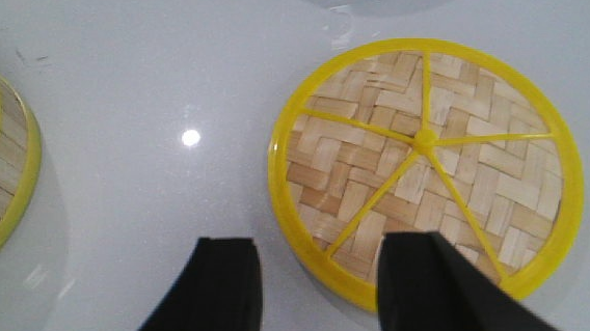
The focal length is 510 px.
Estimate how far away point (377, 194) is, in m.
0.339
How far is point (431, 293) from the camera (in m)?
0.093
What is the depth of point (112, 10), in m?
0.478
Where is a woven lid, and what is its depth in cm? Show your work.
Location: (411, 135)
Opposite edges: (270, 184), (579, 158)
Size in pixels = sqrt((579 - 270)^2 + (184 - 158)^2) = 310 px
True size: about 21.8 cm
Distance from the camera = focal length * true size / size in pixels = 510 * 21.8 / 310 = 35.9 cm
